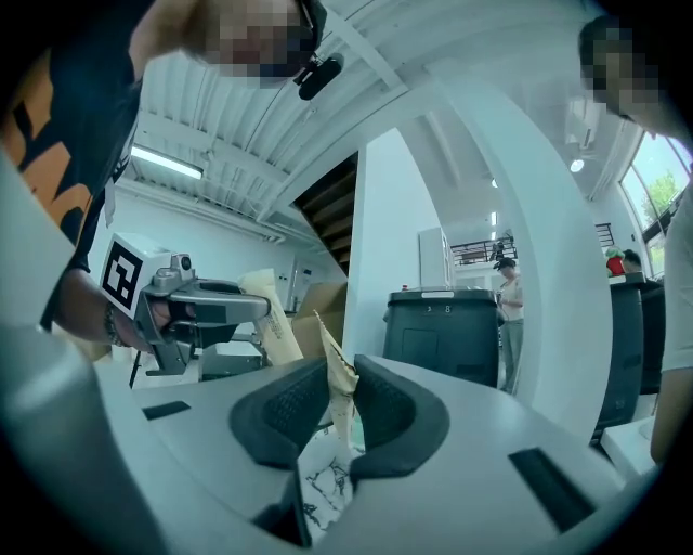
Can you measure the surface at (x=400, y=241) to the surface at (x=280, y=294)? Round it.

About 2.7 metres

Estimate the camera's range to the surface at (x=280, y=294). Round it.

About 3.3 metres

Estimate the distance between the camera and the surface at (x=448, y=283). Round it.

About 1.6 metres

What's the distance to the surface at (x=310, y=263) from the camera position? Round it.

About 3.8 metres

Measure how far the surface at (x=310, y=263) and the surface at (x=318, y=194) are from each other. Round it.

About 2.0 metres

Identify whichever of the surface at (x=400, y=241) and the surface at (x=206, y=195) lies farther from the camera.

The surface at (x=206, y=195)

